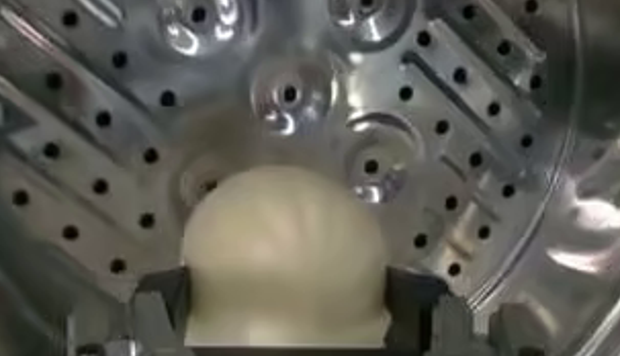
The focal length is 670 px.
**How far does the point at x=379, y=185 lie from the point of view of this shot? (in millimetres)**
302 millimetres

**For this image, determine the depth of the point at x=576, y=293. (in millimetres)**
290 millimetres

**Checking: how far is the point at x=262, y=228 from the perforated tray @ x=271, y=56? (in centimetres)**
7.8 centimetres

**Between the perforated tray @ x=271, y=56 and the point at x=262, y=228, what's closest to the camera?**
the point at x=262, y=228

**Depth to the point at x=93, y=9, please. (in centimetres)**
24.6 centimetres

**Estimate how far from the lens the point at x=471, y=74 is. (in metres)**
0.304 metres

